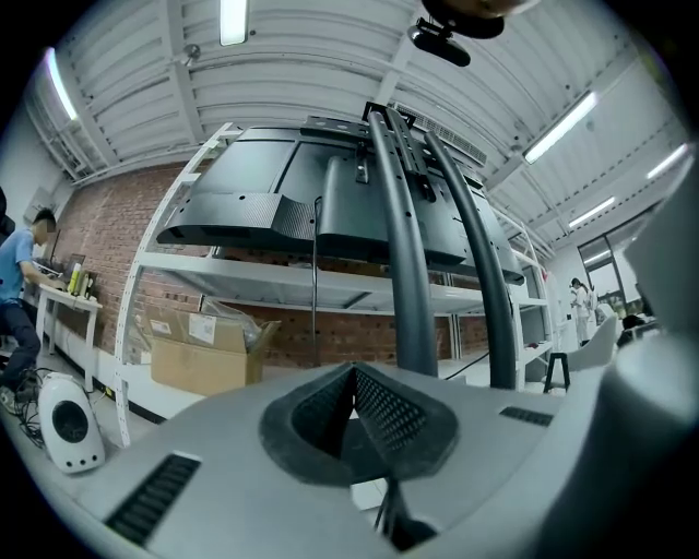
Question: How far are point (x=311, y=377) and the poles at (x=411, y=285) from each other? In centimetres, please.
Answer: Approximately 14 centimeters.

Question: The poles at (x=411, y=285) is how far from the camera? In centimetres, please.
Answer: Approximately 18 centimeters.

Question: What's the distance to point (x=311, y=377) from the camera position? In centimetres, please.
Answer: Approximately 9 centimeters.

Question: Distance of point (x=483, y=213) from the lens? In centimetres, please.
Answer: Approximately 55 centimeters.

